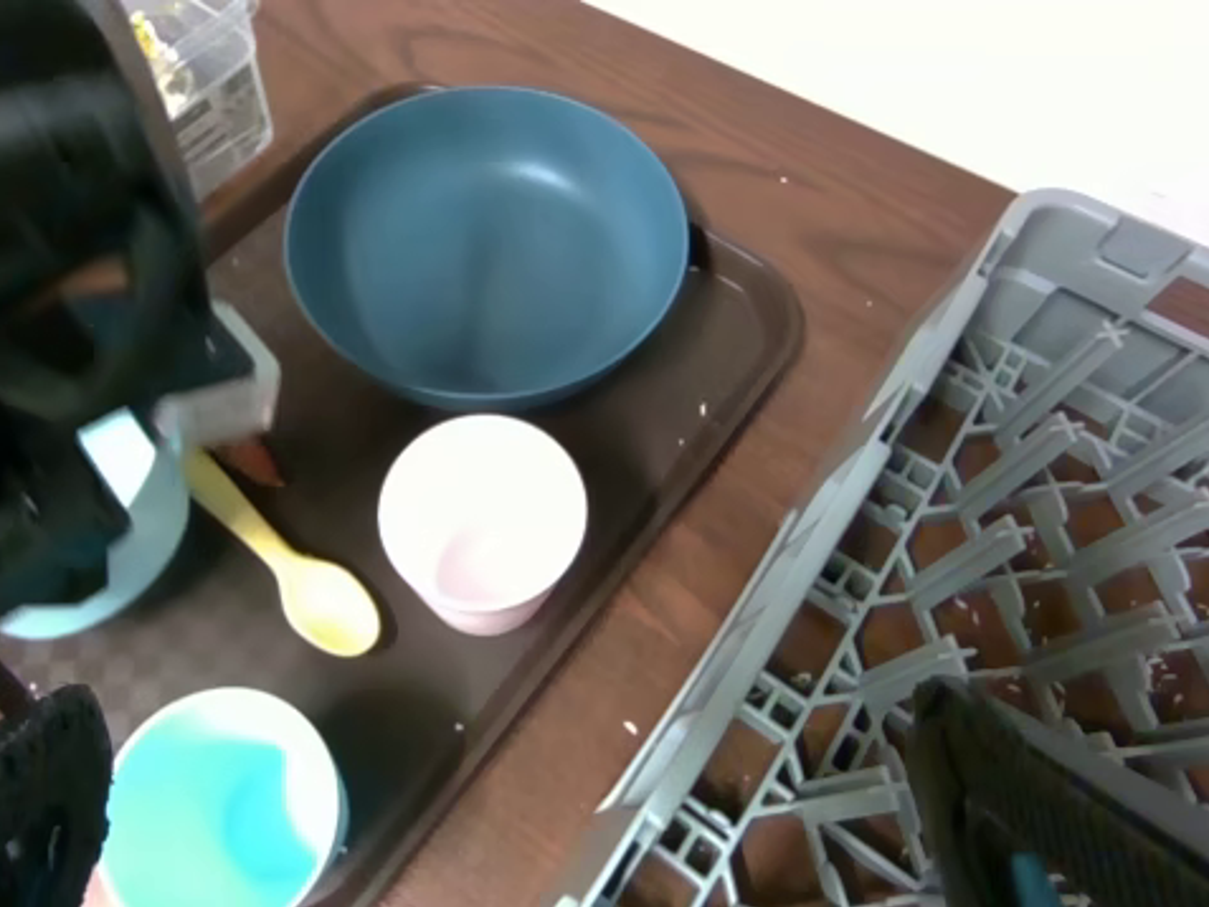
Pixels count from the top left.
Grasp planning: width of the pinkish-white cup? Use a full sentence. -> To grasp the pinkish-white cup, the gripper must open about 7.6 centimetres.
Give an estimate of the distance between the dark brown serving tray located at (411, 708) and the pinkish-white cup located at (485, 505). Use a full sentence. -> The dark brown serving tray located at (411, 708) and the pinkish-white cup located at (485, 505) are 9.3 centimetres apart.
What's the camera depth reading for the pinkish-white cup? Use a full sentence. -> Relative to the camera, the pinkish-white cup sits at a depth of 34.8 centimetres.
